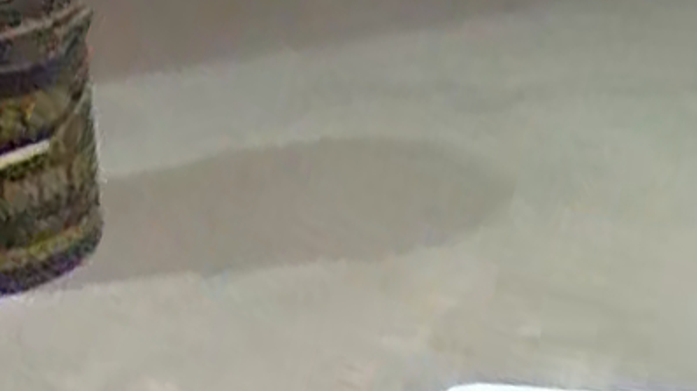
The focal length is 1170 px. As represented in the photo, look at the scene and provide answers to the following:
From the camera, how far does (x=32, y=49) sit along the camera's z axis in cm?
142.8

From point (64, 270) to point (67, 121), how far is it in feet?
0.652

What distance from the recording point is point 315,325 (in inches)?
56.77

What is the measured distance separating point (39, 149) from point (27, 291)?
7.56 inches

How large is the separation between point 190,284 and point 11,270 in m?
0.230

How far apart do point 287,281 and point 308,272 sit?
0.096 feet

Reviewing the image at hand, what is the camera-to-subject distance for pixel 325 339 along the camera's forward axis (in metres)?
1.424

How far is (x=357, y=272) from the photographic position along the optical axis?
147.0cm

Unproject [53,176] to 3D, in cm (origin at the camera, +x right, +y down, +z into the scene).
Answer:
(-37.1, -2.4, 144.9)

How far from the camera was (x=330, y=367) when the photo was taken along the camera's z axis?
1404 millimetres

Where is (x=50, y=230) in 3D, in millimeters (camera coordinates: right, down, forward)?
(-380, 45, 1470)

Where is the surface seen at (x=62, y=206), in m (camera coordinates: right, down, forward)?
(-0.366, 0.014, 1.477)

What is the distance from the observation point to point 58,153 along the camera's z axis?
4.757 feet

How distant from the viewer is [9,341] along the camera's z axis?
1.469m

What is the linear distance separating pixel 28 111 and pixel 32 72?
48 millimetres

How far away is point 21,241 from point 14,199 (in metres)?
0.056

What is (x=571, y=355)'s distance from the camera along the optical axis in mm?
1432

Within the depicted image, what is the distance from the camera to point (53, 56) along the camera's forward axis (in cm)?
142.3
